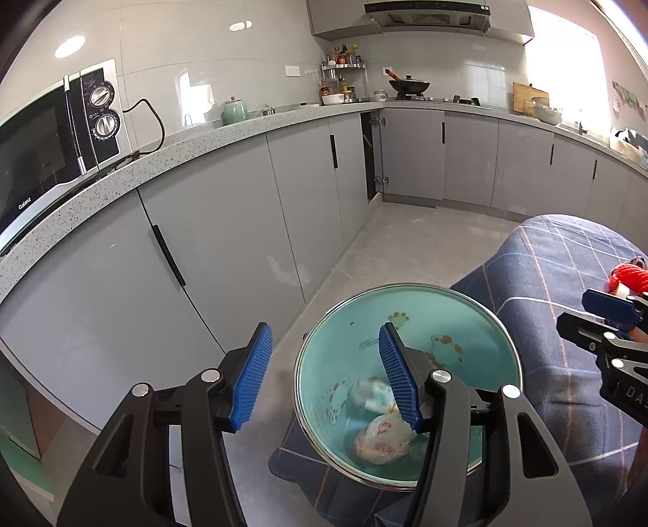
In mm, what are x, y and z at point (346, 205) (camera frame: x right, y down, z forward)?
(110, -298, 1204)

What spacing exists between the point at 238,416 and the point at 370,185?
1853mm

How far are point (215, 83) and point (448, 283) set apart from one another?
5.054ft

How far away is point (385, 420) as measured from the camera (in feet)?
0.92

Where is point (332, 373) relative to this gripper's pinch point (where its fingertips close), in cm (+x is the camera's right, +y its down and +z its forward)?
(1.0, 9.9, 16.2)

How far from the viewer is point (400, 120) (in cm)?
143.2

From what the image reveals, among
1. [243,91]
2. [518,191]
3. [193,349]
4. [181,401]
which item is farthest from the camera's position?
[518,191]

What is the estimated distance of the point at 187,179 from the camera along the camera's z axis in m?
0.44

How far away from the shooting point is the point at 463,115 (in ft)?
3.99

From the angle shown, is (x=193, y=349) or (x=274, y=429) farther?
(x=274, y=429)

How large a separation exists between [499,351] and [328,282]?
3.340 feet

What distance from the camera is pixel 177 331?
47.7cm

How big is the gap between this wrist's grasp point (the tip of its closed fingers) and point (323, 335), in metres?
0.14

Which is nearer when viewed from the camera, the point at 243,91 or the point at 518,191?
the point at 243,91

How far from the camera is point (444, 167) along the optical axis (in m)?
1.50

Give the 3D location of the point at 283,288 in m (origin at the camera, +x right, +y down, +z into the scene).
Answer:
(-0.140, 0.073, 0.850)

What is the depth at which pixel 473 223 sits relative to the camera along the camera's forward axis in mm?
1503

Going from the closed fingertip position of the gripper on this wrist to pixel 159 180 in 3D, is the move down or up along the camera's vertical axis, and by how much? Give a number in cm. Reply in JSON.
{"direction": "up", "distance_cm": 19.7}

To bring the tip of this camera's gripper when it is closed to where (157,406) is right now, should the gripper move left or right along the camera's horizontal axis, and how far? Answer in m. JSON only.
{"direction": "left", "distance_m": 0.054}

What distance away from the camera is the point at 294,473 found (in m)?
0.30

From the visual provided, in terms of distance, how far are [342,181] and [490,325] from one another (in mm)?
1000

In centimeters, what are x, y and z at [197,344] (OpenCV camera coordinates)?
(-31.1, 19.1, 53.6)

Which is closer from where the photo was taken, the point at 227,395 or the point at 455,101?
the point at 227,395

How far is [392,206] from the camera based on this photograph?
179.4cm

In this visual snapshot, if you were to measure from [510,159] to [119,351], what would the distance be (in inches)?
81.10

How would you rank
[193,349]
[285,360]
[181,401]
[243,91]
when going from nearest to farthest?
1. [181,401]
2. [193,349]
3. [285,360]
4. [243,91]

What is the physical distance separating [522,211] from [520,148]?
47.1 centimetres
